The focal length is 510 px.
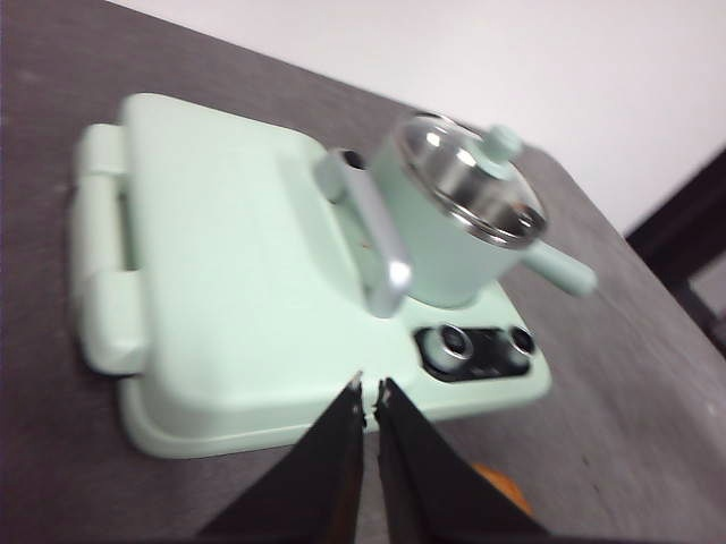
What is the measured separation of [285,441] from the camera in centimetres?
30.5

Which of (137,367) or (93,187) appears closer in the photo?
(137,367)

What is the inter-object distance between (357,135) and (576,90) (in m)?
0.56

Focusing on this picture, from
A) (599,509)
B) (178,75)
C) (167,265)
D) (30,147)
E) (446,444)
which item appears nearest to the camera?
(446,444)

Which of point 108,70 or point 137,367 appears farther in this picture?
point 108,70

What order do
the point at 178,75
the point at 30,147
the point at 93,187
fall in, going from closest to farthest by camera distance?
the point at 93,187 → the point at 30,147 → the point at 178,75

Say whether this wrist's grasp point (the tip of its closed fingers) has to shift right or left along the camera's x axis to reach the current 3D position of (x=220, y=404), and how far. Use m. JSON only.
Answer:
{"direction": "left", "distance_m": 0.073}

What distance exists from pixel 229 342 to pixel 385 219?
0.14 m

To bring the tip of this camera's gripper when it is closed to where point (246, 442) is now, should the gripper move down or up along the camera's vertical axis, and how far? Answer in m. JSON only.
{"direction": "down", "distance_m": 0.064}

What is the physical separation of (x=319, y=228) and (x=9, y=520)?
0.779ft

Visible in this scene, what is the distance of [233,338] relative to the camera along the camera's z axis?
271 mm

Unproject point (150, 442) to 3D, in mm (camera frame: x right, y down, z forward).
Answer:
(-113, 87, 265)

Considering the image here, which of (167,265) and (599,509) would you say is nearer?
(167,265)

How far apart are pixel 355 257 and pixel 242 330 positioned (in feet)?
0.37

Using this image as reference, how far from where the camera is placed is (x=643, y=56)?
101.6 centimetres

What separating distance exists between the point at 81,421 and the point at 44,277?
104mm

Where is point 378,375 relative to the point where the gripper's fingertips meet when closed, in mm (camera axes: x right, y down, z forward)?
(3, 32, 184)

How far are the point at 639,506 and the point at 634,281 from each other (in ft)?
1.57

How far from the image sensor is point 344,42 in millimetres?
758

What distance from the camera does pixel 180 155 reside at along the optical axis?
34.4 centimetres

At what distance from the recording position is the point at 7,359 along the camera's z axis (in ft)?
0.96

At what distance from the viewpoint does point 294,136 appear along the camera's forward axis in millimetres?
435

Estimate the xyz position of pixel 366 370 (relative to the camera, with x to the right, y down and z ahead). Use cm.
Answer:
(-0.3, 5.8, 30.5)

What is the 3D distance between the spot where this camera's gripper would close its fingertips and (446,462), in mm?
42

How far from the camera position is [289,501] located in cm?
7.4

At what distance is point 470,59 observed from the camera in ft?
2.84

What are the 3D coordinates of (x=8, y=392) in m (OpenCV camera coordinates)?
(-0.198, 0.066, 0.281)
